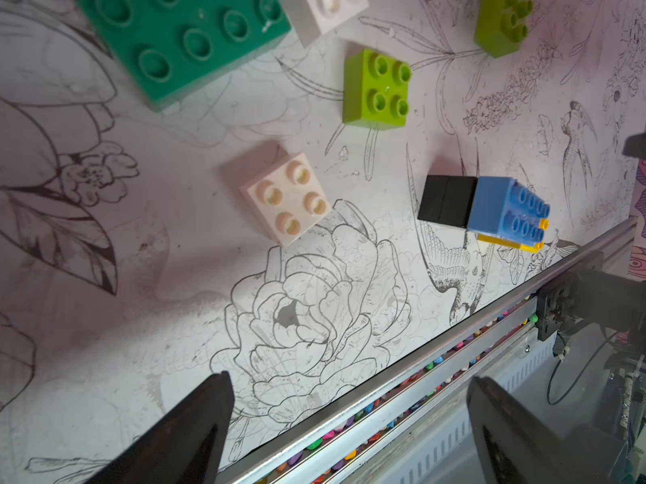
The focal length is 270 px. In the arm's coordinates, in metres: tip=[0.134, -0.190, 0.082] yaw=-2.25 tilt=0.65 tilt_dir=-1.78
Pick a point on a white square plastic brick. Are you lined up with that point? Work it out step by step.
White square plastic brick: at (283, 194)
Where the gripper would land if lowered vertically: (280, 310)
Offset right in the picture ≈ -0.003 m
Offset up in the picture ≈ 0.063 m
Picture right, in the arm's axes = (cos(yaw), sin(yaw)) = (cos(-2.25), sin(-2.25)) = (-0.628, -0.778)
Picture up, in the arm's axes = (-sin(yaw), cos(yaw)) = (0.778, -0.628)
Move = offset right × picture right + offset up × picture up = -0.003 × (-0.628, -0.778) + 0.063 × (0.778, -0.628) = (0.051, -0.037) m
Target = tip + move = (0.134, -0.190) + (0.051, -0.037) = (0.185, -0.227) m
Length of the move = √(0.051² + (-0.037)²) = 0.063 m
Lined up (within 0.02 m)? 0.063 ≥ 0.02, so no
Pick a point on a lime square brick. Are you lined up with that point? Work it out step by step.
Lime square brick: at (377, 76)
Where the gripper would land if lowered vertically: (280, 310)
Offset right in the picture ≈ 0.047 m
Offset up in the picture ≈ 0.118 m
Picture right, in the arm's axes = (cos(yaw), sin(yaw)) = (cos(-2.25), sin(-2.25)) = (-0.628, -0.778)
Picture up, in the arm's axes = (-sin(yaw), cos(yaw)) = (0.778, -0.628)
Move = offset right × picture right + offset up × picture up = 0.047 × (-0.628, -0.778) + 0.118 × (0.778, -0.628) = (0.062, -0.111) m
Target = tip + move = (0.134, -0.190) + (0.062, -0.111) = (0.196, -0.301) m
Length of the move = √(0.062² + (-0.111)²) = 0.127 m
Lined up (within 0.02 m)? 0.127 ≥ 0.02, so no
